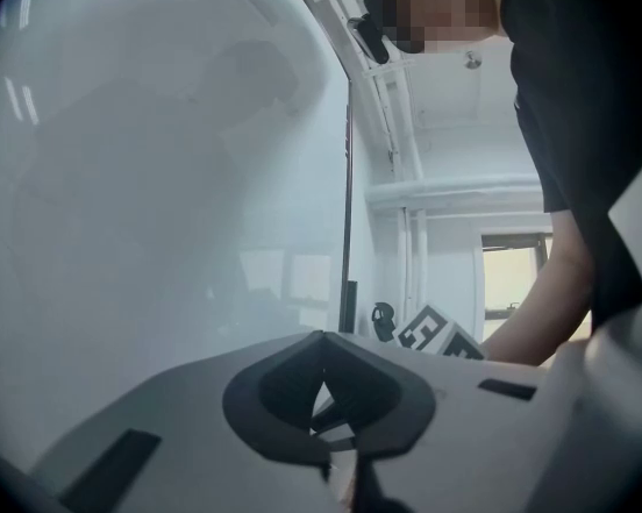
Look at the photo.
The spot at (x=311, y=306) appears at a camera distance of 8.2 in.
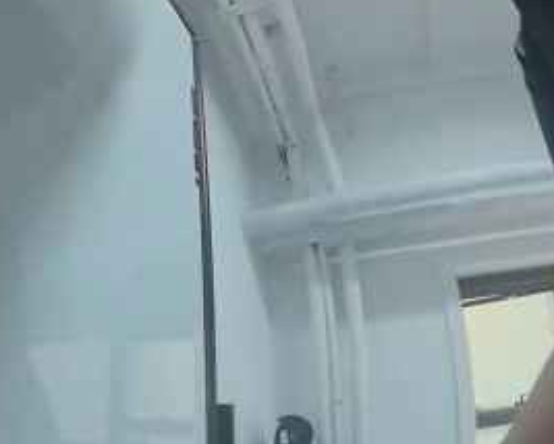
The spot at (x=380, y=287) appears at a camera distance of 75.1 in.
